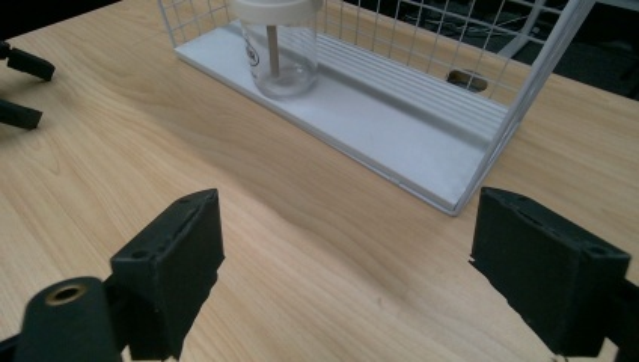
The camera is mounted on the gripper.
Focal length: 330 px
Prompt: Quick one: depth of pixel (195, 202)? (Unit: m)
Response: ~0.086 m

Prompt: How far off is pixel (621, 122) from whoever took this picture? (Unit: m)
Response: ~0.345 m

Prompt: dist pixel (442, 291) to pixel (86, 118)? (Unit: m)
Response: ~0.395 m

